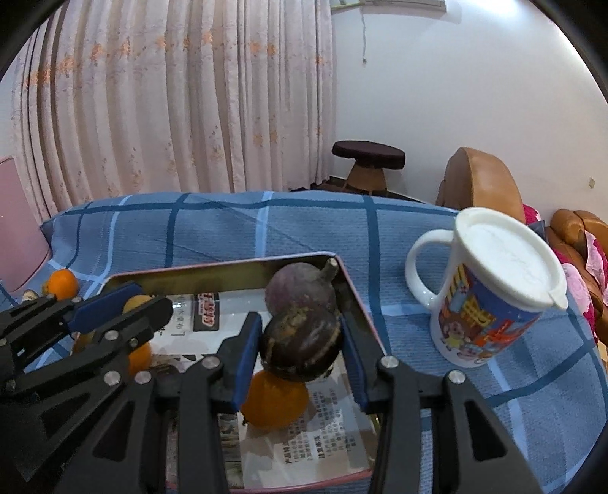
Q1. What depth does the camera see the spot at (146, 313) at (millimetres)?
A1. 103 mm

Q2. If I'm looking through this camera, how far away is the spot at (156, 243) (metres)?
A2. 0.227 m

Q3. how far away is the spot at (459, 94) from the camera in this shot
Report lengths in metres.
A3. 1.253 m

